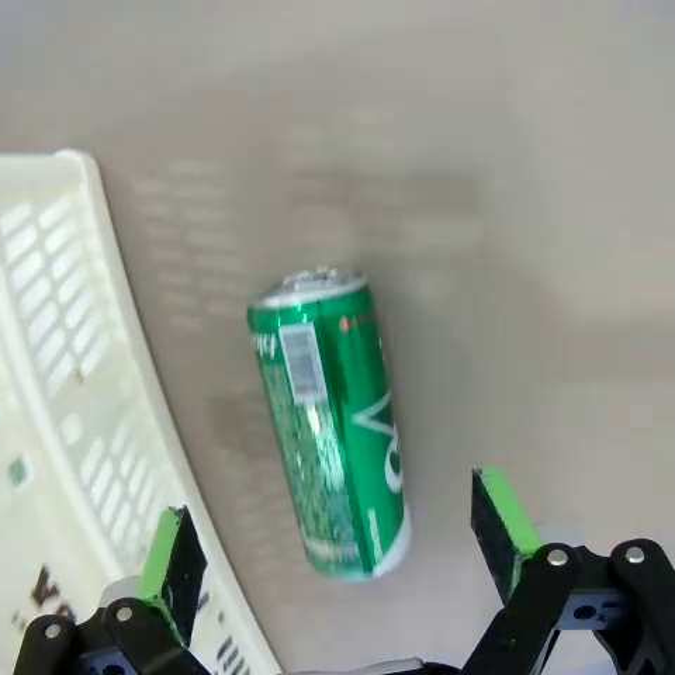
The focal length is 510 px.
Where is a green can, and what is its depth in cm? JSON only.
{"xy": [329, 429], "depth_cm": 19.0}
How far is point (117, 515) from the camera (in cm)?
18.3
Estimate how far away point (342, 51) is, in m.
0.187
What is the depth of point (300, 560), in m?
0.272
